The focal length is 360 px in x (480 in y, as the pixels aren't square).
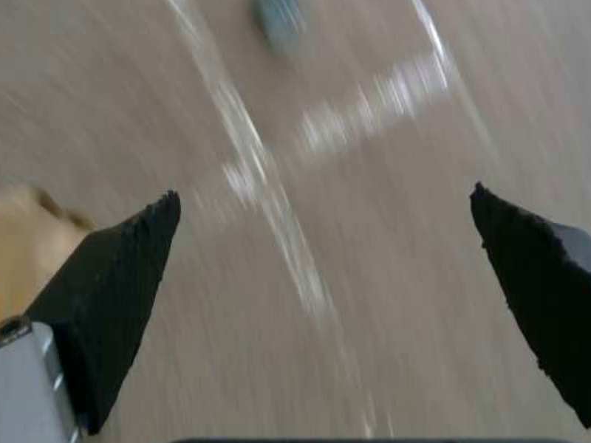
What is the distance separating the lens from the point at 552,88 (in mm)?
1196

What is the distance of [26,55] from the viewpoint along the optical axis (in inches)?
13.73

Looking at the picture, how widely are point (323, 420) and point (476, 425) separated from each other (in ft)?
0.902

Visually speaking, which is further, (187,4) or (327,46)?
(327,46)

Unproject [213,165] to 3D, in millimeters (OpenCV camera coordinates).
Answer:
(-97, -51, 424)

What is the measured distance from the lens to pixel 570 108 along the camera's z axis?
1.246m

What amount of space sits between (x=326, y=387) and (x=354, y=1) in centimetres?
54.9

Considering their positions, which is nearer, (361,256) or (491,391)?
(361,256)

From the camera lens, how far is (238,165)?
0.443m

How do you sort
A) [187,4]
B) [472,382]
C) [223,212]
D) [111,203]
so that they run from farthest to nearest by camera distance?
[472,382], [187,4], [223,212], [111,203]

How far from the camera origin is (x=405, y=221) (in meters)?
0.582

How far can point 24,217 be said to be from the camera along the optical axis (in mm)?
244

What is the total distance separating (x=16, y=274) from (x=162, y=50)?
0.270 m

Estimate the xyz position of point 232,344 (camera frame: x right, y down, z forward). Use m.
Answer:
(-0.065, 0.096, 0.378)

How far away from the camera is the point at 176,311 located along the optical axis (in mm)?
358

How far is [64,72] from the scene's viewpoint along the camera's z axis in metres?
0.363

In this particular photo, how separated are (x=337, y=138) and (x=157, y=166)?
0.273 metres

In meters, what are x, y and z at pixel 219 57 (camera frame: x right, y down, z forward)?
(-0.102, -0.165, 0.474)

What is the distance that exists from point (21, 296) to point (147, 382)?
0.129 metres

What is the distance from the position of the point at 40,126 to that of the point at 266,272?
251 millimetres

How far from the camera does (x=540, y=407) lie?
63.5 cm

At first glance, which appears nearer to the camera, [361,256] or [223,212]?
[223,212]

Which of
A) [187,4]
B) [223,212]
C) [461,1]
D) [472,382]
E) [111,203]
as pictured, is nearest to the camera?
[111,203]
